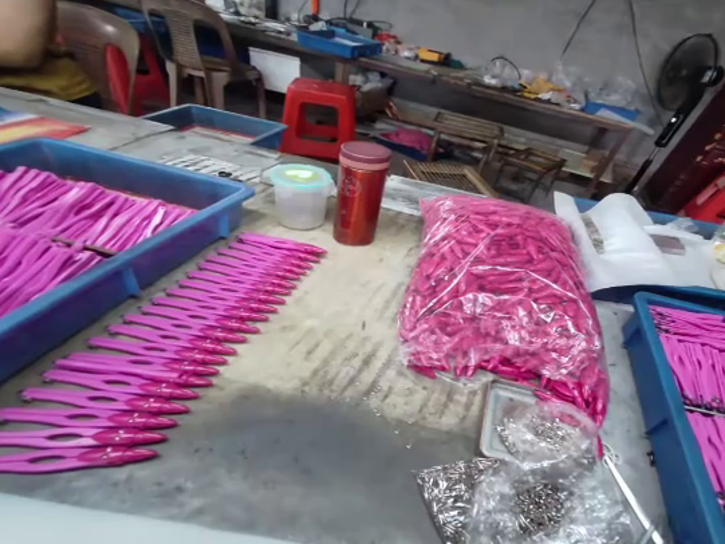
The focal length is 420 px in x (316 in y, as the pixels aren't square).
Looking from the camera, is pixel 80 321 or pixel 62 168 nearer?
pixel 80 321

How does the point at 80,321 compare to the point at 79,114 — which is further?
the point at 79,114

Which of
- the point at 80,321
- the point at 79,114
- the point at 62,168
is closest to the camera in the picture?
the point at 80,321

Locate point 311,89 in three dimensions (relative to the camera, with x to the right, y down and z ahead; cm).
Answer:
(-21.8, -116.5, 205.1)

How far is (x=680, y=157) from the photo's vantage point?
2.091m

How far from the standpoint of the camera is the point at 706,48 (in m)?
1.400

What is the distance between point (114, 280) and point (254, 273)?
0.136 m

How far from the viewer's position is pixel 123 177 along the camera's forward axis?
0.676m

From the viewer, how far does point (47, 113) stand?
0.895 m

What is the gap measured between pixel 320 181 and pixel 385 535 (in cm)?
50.8

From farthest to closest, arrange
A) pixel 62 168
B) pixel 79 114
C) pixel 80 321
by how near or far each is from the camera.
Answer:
pixel 79 114 → pixel 62 168 → pixel 80 321

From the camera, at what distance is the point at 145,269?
502 mm

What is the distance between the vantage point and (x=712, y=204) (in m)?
1.886

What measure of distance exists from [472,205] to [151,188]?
0.460 m

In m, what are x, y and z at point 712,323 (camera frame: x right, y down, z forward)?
(0.435, 0.089, 0.436)

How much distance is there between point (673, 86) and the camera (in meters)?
1.732

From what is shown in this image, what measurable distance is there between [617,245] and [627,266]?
3.19 inches

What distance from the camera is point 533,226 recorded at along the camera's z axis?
525mm

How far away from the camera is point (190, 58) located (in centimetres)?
231.2

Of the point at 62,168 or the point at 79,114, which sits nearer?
the point at 62,168

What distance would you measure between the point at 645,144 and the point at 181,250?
9.797 ft

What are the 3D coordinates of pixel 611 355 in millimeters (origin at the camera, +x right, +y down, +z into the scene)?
(312, 141, 472)

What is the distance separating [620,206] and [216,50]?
2.328 meters
